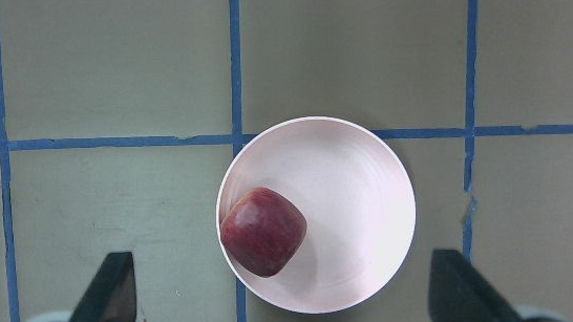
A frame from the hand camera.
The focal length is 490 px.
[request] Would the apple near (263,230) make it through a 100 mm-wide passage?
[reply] yes
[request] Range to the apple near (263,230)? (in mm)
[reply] 433 mm
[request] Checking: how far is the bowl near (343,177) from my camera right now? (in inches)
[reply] 19.8 in
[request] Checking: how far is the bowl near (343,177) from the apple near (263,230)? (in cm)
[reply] 11.7 cm
